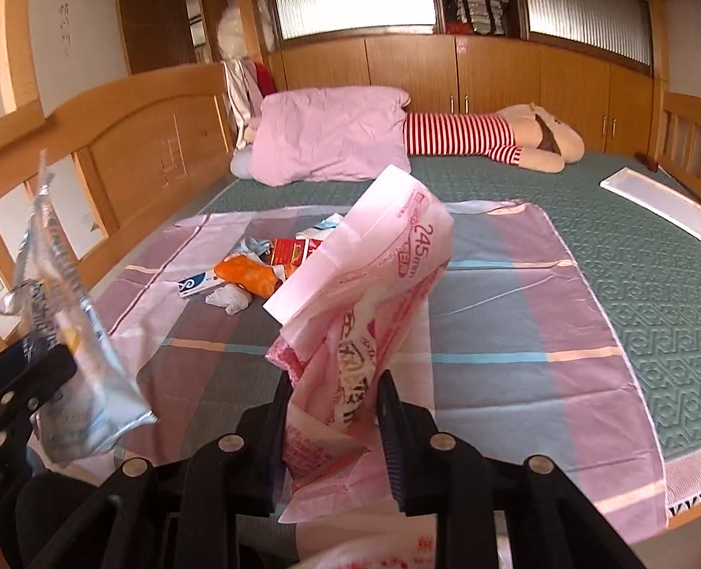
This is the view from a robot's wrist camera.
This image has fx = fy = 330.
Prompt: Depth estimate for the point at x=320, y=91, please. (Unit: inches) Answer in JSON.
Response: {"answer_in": 42.0}

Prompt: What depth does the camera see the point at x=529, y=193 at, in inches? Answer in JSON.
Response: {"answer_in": 30.1}

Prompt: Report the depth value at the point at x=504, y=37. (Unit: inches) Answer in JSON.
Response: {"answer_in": 39.9}

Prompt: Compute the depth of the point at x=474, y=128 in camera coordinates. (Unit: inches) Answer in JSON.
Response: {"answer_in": 38.5}

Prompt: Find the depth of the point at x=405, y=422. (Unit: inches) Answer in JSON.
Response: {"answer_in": 3.2}

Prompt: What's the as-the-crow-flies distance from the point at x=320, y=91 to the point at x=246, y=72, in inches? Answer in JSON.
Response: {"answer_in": 12.7}

